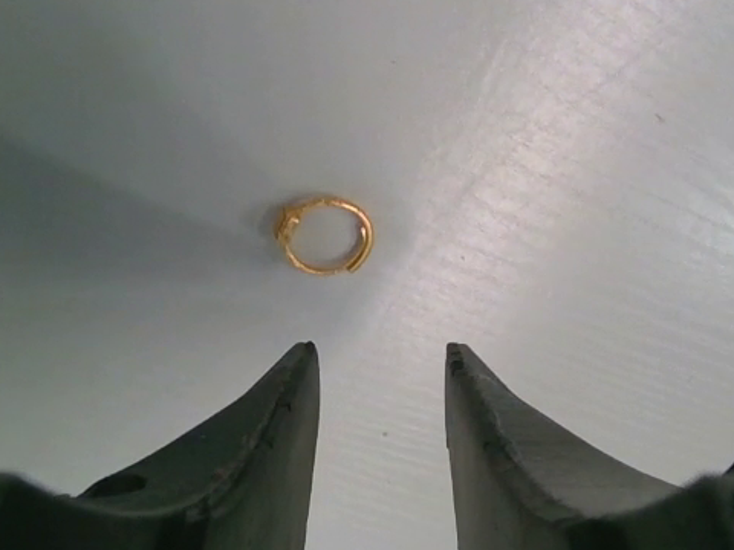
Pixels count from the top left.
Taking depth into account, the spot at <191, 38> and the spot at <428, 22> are 5.2 centimeters apart.
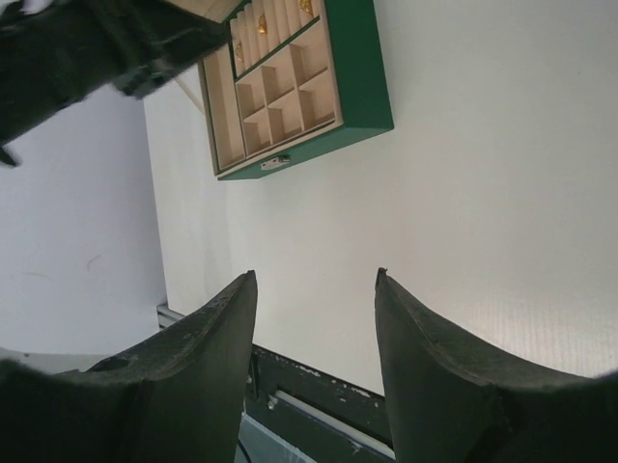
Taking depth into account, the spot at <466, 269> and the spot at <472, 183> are 6.7 centimeters apart.
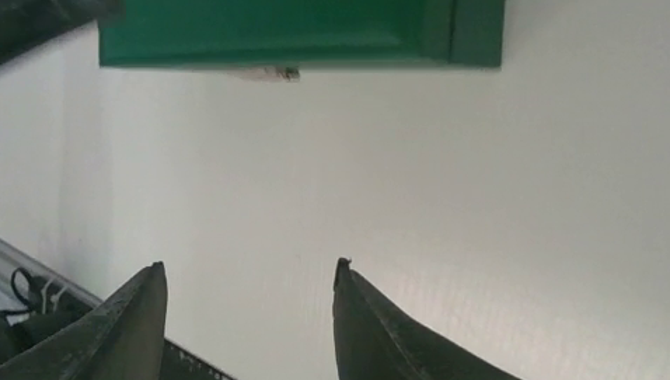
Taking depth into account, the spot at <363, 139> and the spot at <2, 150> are 49.2 centimeters apart.
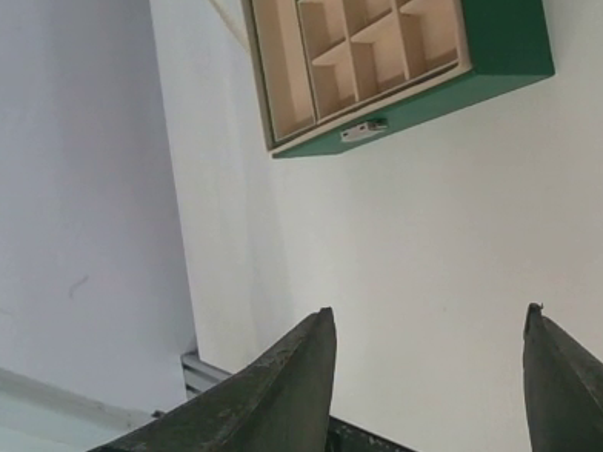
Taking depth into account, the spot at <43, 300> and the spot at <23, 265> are 4.8 centimeters apart.
